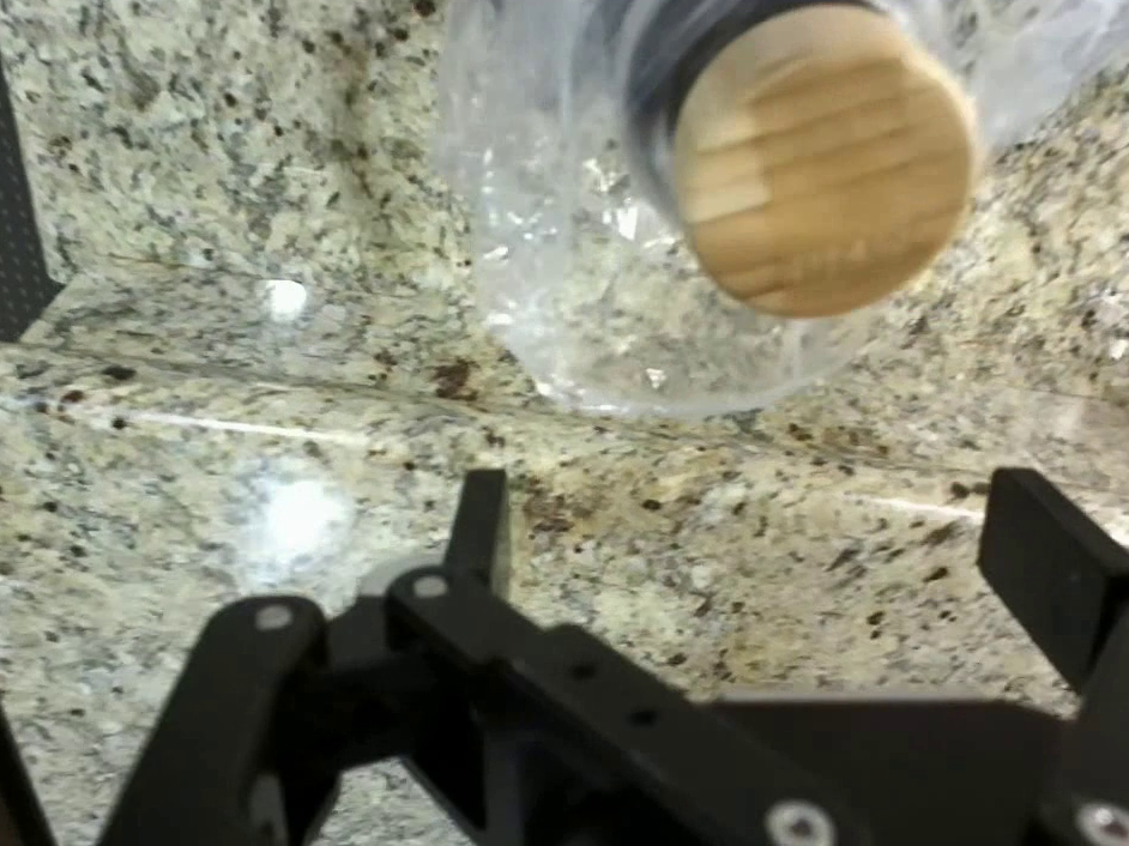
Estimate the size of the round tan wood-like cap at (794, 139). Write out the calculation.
Physical span ≈ 5.2 cm
Endpoints: (714, 59), (925, 269)
Span in the image = √((925 − 714)² + (269 − 59)²) = 298 px
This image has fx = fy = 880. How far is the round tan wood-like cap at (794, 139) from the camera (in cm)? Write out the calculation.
Depth = focal length × physical span / span in the image = 880 × 5.2 / 298 = 15.4 cm
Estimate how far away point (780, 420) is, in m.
0.389
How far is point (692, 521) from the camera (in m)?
0.347
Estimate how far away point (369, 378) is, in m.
0.360
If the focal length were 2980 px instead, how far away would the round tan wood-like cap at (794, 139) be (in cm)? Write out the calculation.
Depth = focal length × physical span / span in the image = 2980 × 5.2 / 298 = 52.0 cm
